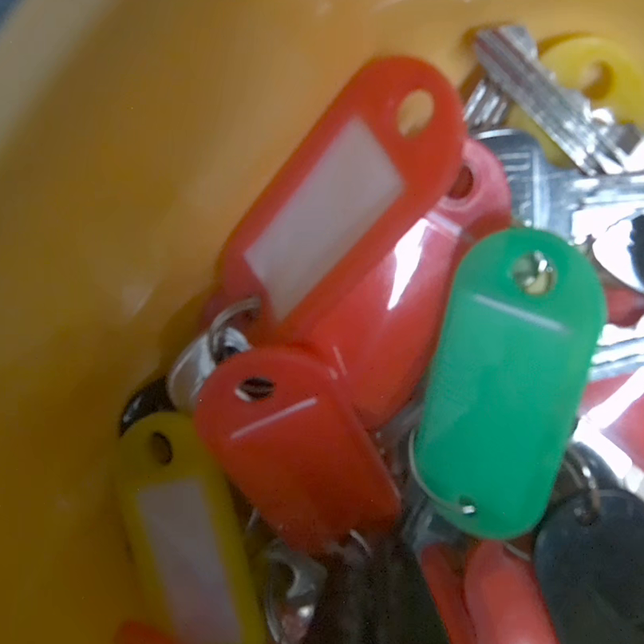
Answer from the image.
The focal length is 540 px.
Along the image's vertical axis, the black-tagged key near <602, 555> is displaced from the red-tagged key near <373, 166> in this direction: down.
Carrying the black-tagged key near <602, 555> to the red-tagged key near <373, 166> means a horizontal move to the left in the frame.
